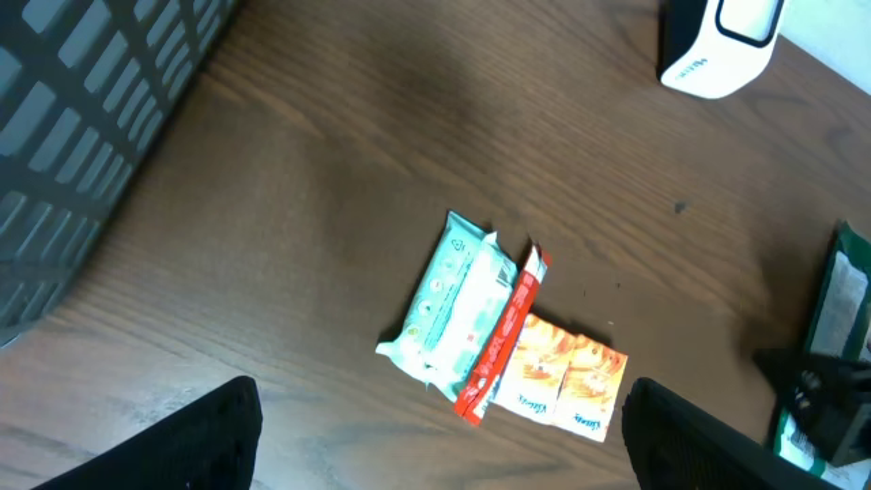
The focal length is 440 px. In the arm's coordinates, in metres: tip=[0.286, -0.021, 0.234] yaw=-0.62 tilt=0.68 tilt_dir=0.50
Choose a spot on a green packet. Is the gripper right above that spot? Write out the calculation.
Green packet: at (467, 285)
Spot straight below the gripper: (325, 335)
Offset right in the image: about 0.102 m
Offset up in the image: about 0.038 m
Image right, in the arm's axes = (cos(yaw), sin(yaw)) = (cos(-0.62), sin(-0.62)) = (0.814, -0.581)
Image up, in the arm's axes = (-sin(yaw), cos(yaw)) = (0.581, 0.814)
Move = offset right * image right + offset up * image up = 0.102 * (0.814, -0.581) + 0.038 * (0.581, 0.814) = (0.105, -0.028) m
Goal = tip + move = (0.286, -0.021) + (0.105, -0.028) = (0.391, -0.049) m
Distance to move = sqrt(0.105^2 + (-0.028)^2) = 0.109 m
Lined up (within 0.02 m)? 0.109 >= 0.02, so no
